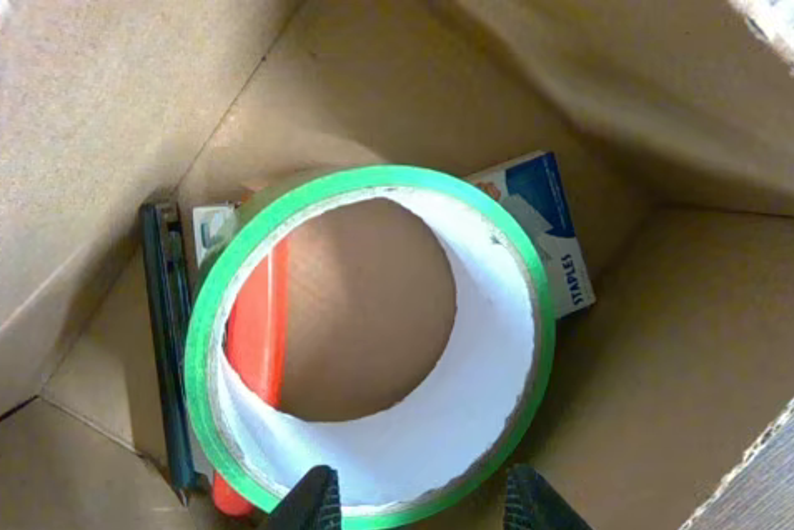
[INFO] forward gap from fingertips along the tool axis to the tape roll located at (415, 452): 5.3 cm.
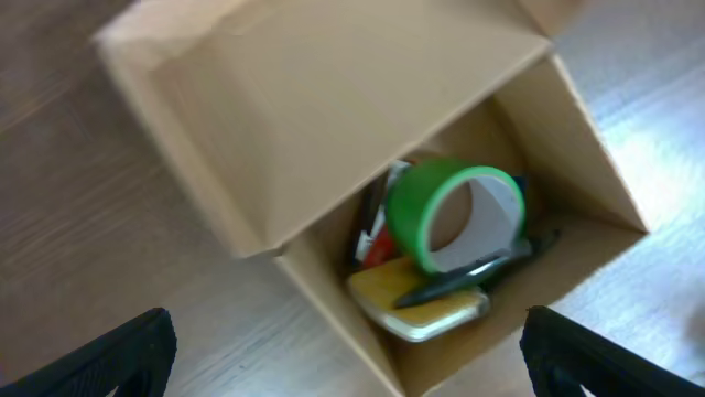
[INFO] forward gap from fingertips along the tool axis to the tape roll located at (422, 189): 15.3 cm.
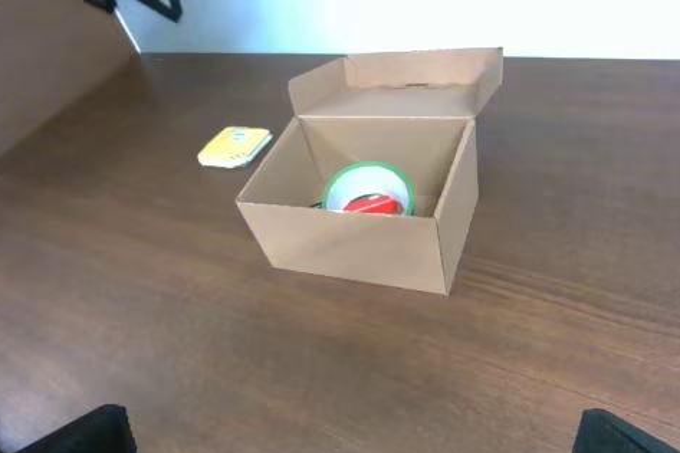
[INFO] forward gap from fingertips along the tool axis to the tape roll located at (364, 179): 38.7 cm.
